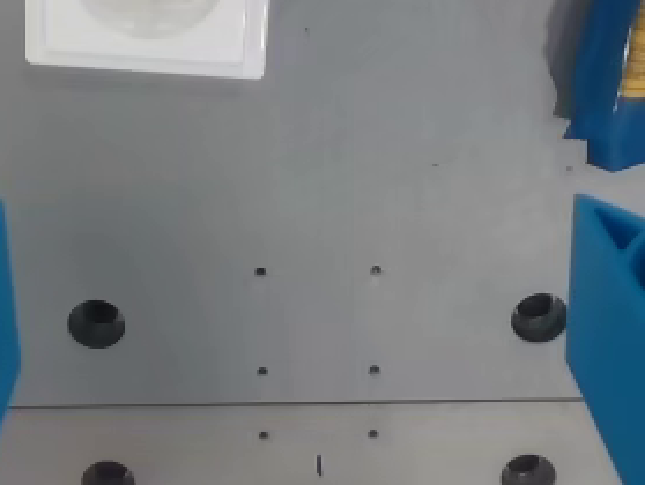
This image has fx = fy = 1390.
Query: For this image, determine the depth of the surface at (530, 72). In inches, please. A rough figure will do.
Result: around 16 inches
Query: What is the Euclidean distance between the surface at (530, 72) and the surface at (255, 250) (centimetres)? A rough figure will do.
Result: around 10 centimetres
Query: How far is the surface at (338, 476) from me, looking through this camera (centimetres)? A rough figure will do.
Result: around 47 centimetres
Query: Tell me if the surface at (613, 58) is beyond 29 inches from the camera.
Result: no
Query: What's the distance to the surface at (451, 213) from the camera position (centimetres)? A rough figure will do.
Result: around 43 centimetres
